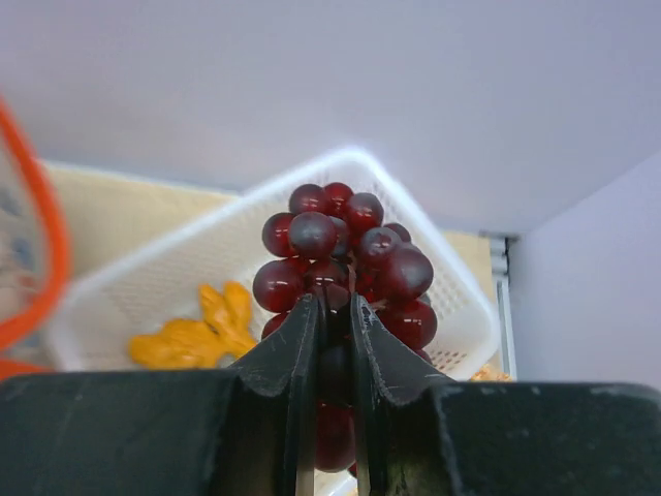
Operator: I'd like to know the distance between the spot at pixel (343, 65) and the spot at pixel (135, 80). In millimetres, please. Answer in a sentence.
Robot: The Euclidean distance from the spot at pixel (343, 65) to the spot at pixel (135, 80) measures 188 millimetres.
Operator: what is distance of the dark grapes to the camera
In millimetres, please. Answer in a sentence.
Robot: The dark grapes is at a depth of 170 millimetres.
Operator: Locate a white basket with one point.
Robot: (356, 157)
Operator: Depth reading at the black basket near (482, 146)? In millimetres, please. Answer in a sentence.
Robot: There isn't a black basket in this view.
